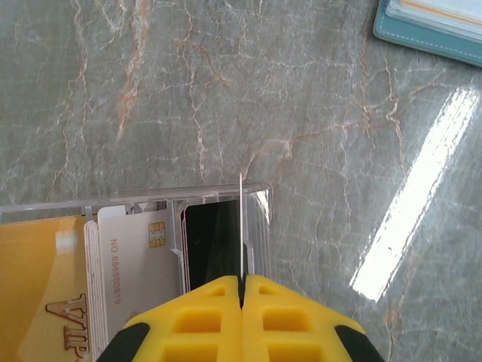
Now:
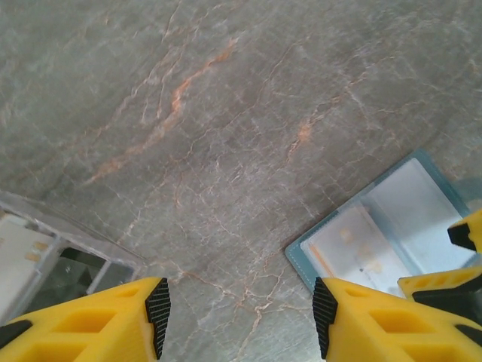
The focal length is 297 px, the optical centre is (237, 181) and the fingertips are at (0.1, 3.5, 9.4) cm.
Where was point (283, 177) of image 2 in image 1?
out of view
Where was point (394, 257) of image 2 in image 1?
out of view
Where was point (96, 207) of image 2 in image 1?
[150, 151]
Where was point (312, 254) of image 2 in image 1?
[408, 9]
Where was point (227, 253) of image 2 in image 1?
[315, 88]
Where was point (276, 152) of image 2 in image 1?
out of view
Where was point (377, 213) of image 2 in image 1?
out of view
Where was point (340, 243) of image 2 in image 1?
out of view
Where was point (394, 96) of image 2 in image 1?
out of view
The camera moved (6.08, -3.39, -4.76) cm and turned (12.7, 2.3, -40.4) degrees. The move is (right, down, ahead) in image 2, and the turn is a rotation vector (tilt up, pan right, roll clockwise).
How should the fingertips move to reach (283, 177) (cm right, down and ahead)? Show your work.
Same point in image 1: out of view, so can't triangulate
Depth ≈ 25.1 cm
Right of the camera = (x - centre x) × depth / focal length = (283 - 237) × 25.1 / 297 = 3.9 cm
Down from the camera = (y - centre y) × depth / focal length = (177 - 181) × 25.1 / 297 = -0.3 cm
From the fingertips = (right, down, depth) - fingertips = (3.9, -0.3, 25.1) - (0.1, 3.5, 9.4) = (3.8, -3.8, 15.7) cm
Is that point where the fingertips would close? no
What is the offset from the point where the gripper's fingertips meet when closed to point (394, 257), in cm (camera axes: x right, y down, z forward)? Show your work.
Same point in image 1: out of view, so can't triangulate
Depth ≈ 24.1 cm
Right of the camera ≈ 12.9 cm
Down from the camera ≈ 6.2 cm
From the fingertips = (right, down, depth) - fingertips = (12.9, 6.2, 24.1) - (0.1, 3.5, 9.4) = (12.8, 2.7, 14.7) cm
Is that point where the fingertips would close? no
